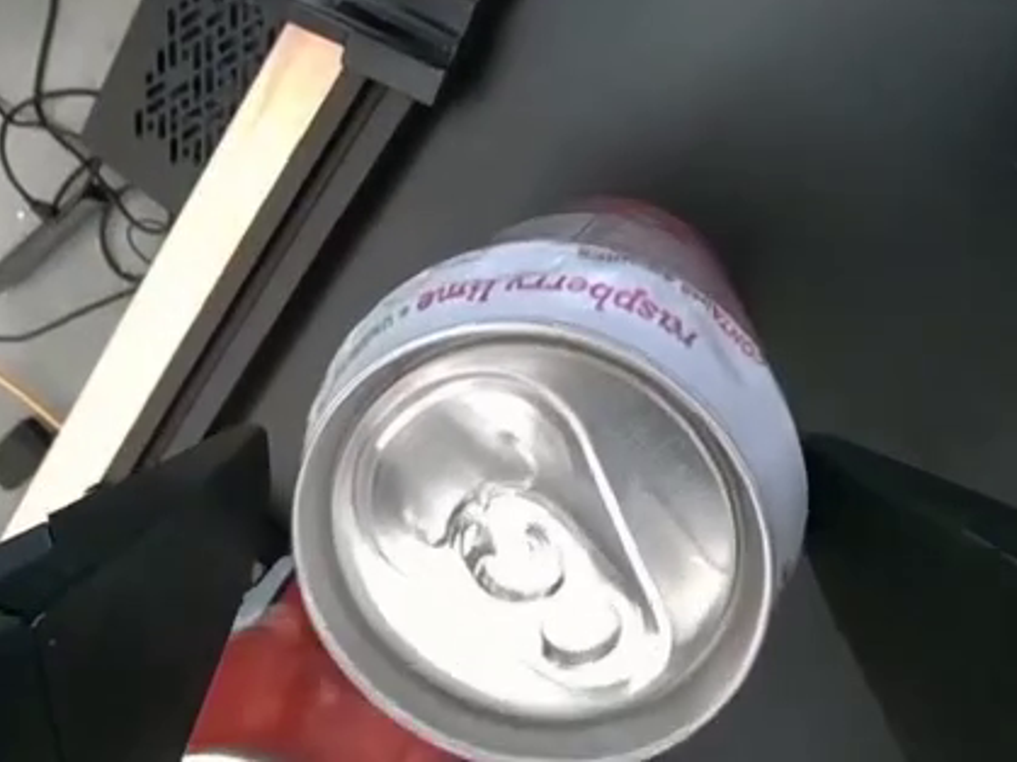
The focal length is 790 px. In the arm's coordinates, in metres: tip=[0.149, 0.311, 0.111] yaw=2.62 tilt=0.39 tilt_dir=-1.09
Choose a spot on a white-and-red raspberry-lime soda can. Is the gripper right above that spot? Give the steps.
White-and-red raspberry-lime soda can: at (535, 505)
Where the gripper would land: (536, 470)
Offset right in the picture ≈ 0.006 m
Offset up in the picture ≈ 0.004 m
Picture right, in the arm's axes = (cos(yaw), sin(yaw)) = (cos(2.62), sin(2.62)) = (-0.867, 0.498)
Picture up, in the arm's axes = (-sin(yaw), cos(yaw)) = (-0.498, -0.867)
Move = offset right · picture right + offset up · picture up = 0.006 · (-0.867, 0.498) + 0.004 · (-0.498, -0.867) = (-0.007, 0.000) m
New position = tip + move = (0.149, 0.311) + (-0.007, 0.000) = (0.142, 0.311) m
Length of the move = √((-0.007)² + 0.000²) = 0.007 m
Lined up (within 0.02 m)? 0.007 < 0.02, so yes
